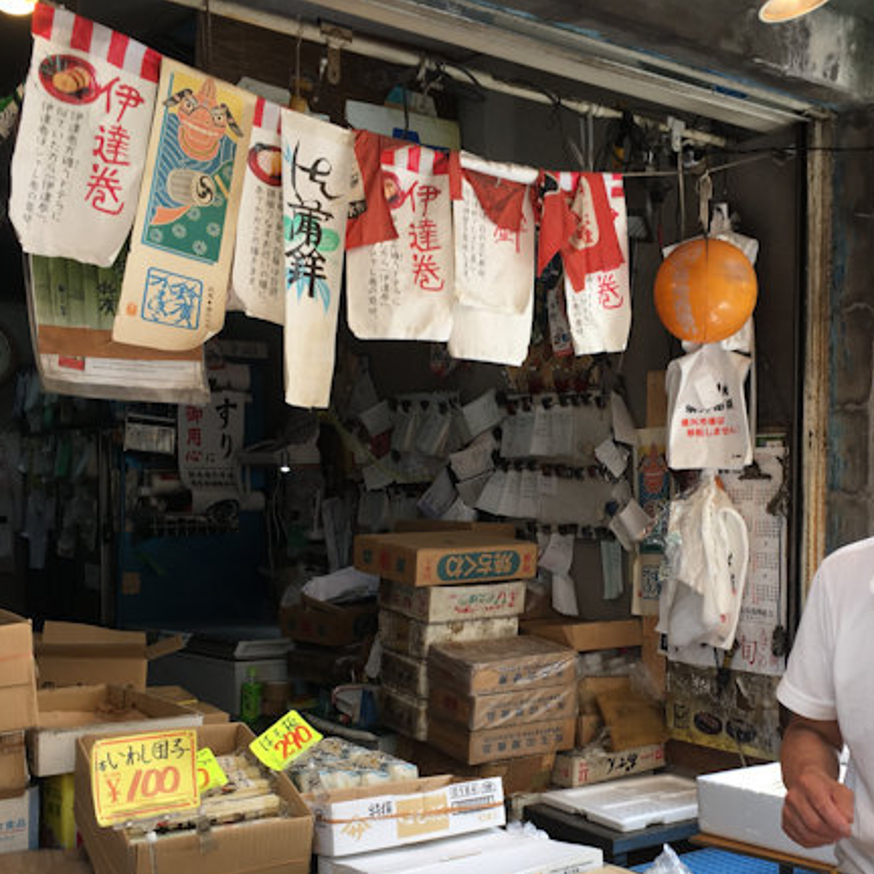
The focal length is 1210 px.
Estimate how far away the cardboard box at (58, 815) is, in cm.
345.3
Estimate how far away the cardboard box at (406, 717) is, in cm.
579.5
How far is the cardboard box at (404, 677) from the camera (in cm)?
578.3
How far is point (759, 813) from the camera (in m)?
3.352
